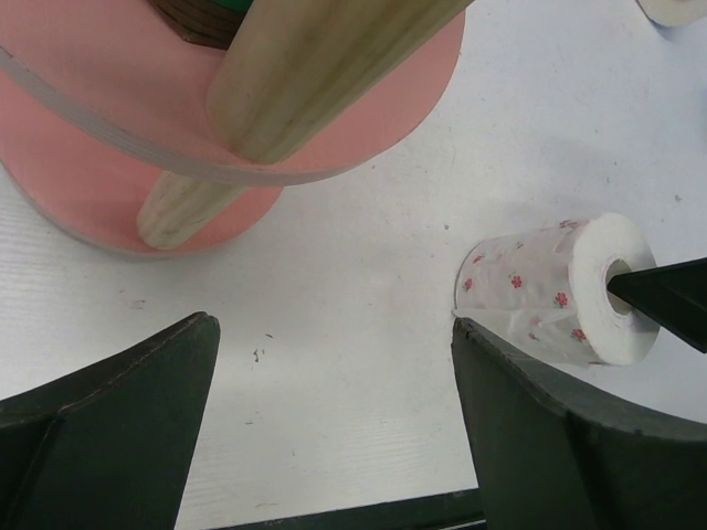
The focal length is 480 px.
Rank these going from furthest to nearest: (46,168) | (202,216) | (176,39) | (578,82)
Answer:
(578,82)
(46,168)
(202,216)
(176,39)

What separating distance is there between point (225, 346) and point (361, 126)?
0.208 metres

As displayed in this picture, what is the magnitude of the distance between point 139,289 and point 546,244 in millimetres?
279

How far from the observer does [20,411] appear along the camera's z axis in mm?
73

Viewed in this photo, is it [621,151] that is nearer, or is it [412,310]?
[412,310]

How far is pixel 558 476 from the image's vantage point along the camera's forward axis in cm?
7.4

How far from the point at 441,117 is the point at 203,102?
1.137 feet

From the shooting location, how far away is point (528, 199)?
483mm

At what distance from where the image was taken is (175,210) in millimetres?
202

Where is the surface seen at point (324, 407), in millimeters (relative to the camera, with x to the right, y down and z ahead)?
(-21, 104, 346)

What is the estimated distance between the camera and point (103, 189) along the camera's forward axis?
26.6 centimetres

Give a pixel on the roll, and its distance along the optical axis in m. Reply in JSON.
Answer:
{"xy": [535, 289], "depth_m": 0.345}

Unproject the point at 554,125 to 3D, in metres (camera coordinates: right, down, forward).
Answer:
(0.217, -0.151, 0.518)

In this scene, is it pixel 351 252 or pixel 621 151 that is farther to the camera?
pixel 621 151

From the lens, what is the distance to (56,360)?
269mm

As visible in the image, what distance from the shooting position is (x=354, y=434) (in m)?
0.355

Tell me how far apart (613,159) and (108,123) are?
0.587 metres

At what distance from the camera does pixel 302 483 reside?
1.084 ft
